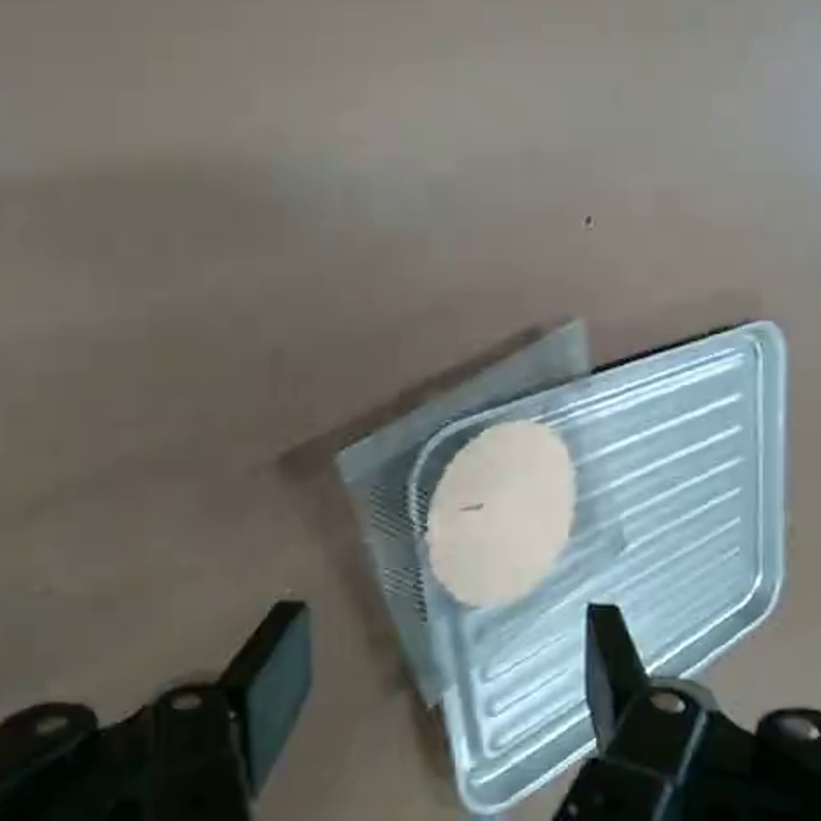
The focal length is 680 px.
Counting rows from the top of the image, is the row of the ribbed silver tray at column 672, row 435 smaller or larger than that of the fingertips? Smaller
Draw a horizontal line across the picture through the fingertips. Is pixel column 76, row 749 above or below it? Below
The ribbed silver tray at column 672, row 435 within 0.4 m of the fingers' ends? Yep
